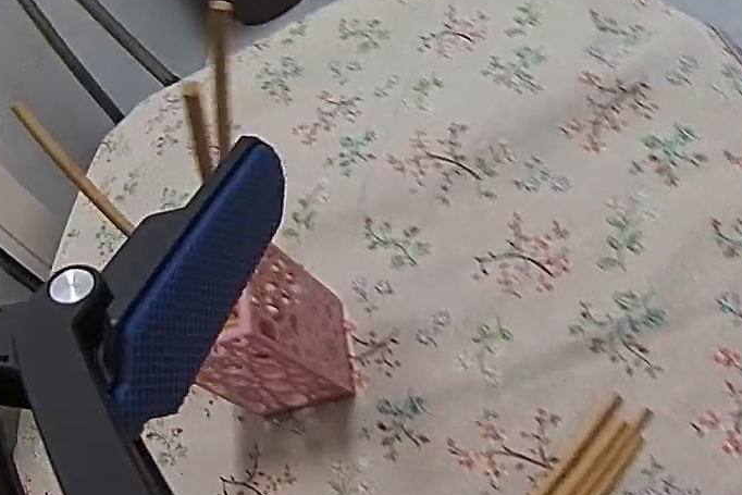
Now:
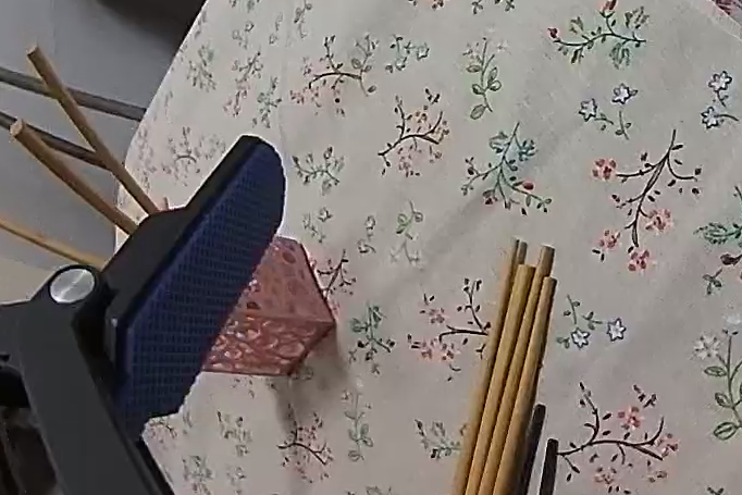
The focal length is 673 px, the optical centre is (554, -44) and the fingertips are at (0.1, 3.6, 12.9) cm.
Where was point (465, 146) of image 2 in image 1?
[583, 289]
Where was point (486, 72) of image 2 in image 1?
[628, 231]
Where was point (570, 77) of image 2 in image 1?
[718, 268]
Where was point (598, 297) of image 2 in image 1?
[683, 466]
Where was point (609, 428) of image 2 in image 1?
out of view
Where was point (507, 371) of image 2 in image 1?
out of view
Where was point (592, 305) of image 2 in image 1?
[674, 471]
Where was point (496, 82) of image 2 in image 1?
[638, 244]
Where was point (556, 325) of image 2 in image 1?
[628, 479]
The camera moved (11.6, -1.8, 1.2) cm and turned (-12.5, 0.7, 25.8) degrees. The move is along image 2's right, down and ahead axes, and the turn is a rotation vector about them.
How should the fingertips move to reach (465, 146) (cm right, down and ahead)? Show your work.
Same point in image 1: (583, 289)
Lens distortion: too large to triangulate
Depth ≈ 33.7 cm
Right of the camera ≈ -4.6 cm
Down from the camera ≈ 9.8 cm
Offset = (right, down, depth) - fingertips = (-4.6, 9.8, 33.7) - (0.1, 3.6, 12.9) = (-4.7, 6.2, 20.8) cm
Would the fingertips close on that exact spot? no
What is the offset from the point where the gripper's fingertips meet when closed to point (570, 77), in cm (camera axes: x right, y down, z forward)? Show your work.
Same point in image 1: (718, 268)
Lens distortion: too large to triangulate
Depth ≈ 31.5 cm
Right of the camera = (x - centre x) * depth / focal length = (570 - 554) * 31.5 / 673 = 0.7 cm
Down from the camera = (y - centre y) * depth / focal length = (77 - (-44)) * 31.5 / 673 = 5.7 cm
Offset = (right, down, depth) - fingertips = (0.7, 5.7, 31.5) - (0.1, 3.6, 12.9) = (0.6, 2.1, 18.6) cm
Would the fingertips close on that exact spot? no
